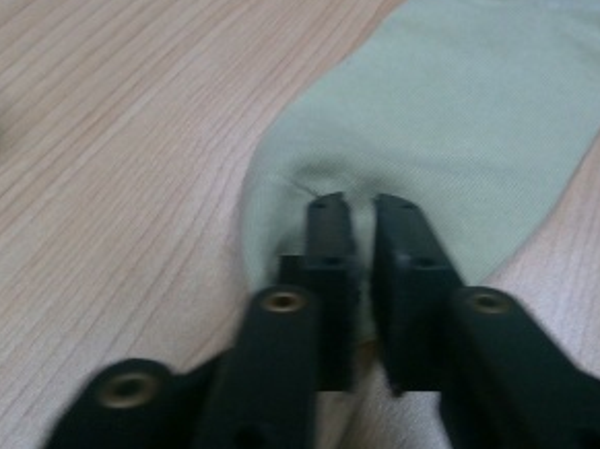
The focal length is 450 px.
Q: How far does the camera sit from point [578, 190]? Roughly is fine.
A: Looking through the camera, point [578, 190] is about 0.12 meters away.
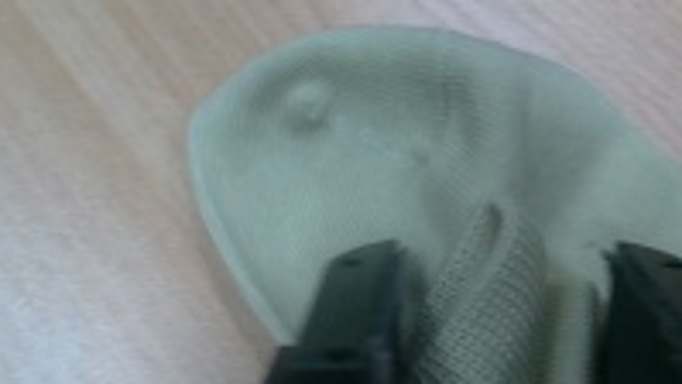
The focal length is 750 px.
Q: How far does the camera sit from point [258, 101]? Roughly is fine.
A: Looking through the camera, point [258, 101] is about 0.11 meters away.
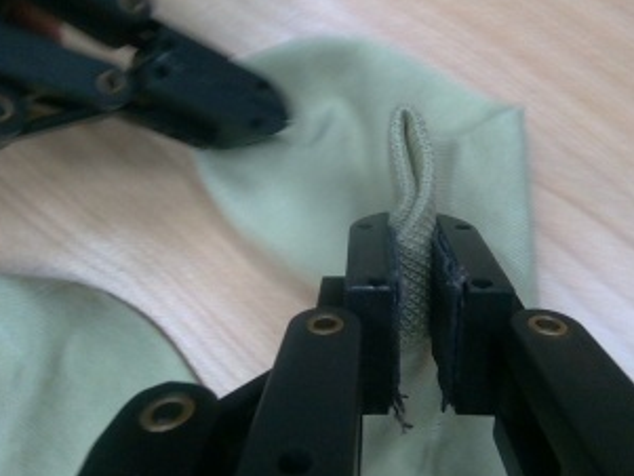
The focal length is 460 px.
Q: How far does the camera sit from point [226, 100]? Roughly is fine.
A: Looking through the camera, point [226, 100] is about 0.12 meters away.
